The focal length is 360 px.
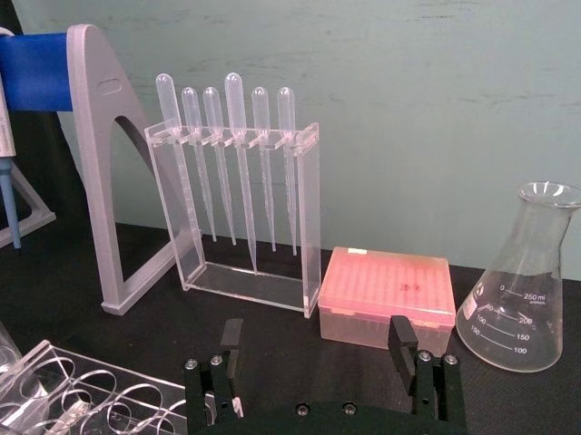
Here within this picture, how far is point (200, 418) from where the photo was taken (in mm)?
131

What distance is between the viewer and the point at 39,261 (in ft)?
1.606

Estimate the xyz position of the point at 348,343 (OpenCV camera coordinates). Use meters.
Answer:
(0.055, 0.119, 0.336)

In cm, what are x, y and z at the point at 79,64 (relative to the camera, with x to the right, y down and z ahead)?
(-18.3, -13.4, 30.8)

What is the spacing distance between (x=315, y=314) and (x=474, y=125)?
460 mm

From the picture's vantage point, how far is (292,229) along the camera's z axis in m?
0.360

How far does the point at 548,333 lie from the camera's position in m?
0.280

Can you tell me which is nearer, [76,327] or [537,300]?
[537,300]

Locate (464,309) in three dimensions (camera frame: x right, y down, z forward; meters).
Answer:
(0.159, 0.083, 0.324)

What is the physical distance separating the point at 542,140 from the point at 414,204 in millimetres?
237

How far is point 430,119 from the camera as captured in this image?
24.76 inches

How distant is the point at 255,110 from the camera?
0.304m

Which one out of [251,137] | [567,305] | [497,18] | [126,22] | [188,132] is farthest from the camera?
[126,22]

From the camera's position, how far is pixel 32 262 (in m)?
0.488

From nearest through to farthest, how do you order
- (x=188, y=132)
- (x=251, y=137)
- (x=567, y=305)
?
(x=251, y=137) → (x=188, y=132) → (x=567, y=305)

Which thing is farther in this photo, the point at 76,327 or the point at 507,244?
the point at 76,327

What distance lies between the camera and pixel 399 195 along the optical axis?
718mm

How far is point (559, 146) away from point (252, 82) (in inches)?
21.69

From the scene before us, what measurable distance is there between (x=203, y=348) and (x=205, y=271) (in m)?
0.112

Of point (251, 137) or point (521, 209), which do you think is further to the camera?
point (251, 137)

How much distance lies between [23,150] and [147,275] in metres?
0.623

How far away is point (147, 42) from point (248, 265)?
544mm

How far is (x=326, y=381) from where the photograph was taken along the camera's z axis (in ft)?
0.997
